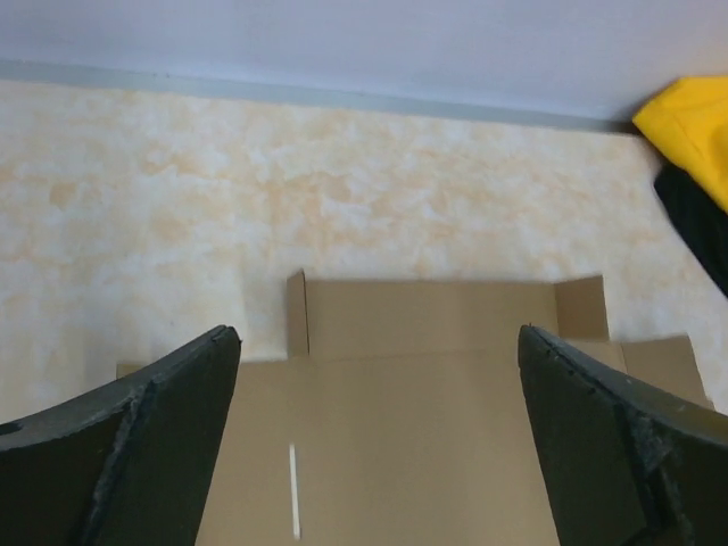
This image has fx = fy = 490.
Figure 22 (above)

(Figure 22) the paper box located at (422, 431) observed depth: 38.1 cm
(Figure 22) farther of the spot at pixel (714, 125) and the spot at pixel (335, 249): the spot at pixel (714, 125)
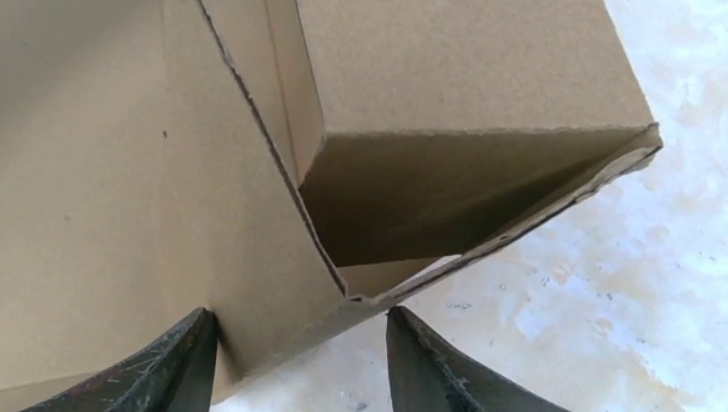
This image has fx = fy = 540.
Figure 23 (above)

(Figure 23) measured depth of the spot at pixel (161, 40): 30.5 cm
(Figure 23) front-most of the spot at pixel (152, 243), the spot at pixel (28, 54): the spot at pixel (152, 243)
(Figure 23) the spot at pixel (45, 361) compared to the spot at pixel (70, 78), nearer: the spot at pixel (45, 361)
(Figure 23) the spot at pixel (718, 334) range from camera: 24.2 cm
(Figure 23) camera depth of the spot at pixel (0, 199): 27.3 cm
